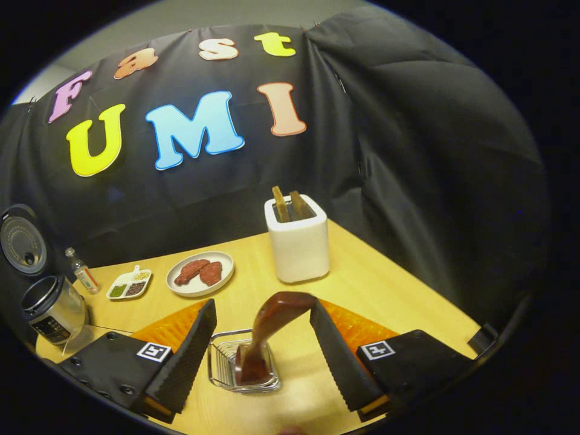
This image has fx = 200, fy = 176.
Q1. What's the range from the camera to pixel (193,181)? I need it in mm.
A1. 667 millimetres

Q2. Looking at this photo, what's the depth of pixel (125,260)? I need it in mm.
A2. 611 millimetres

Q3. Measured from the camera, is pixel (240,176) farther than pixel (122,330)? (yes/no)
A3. Yes

